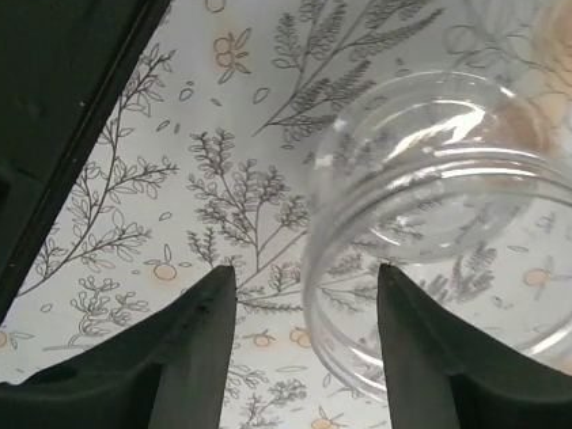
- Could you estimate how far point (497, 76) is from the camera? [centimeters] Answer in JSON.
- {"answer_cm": 16.0}
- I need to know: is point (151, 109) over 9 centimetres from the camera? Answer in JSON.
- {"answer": true}
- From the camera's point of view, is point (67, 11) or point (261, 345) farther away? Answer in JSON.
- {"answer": "point (261, 345)"}
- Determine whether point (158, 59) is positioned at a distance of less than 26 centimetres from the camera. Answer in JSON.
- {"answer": true}
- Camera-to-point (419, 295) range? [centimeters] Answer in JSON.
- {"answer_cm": 11.5}
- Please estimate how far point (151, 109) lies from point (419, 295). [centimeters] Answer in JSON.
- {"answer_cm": 10.6}
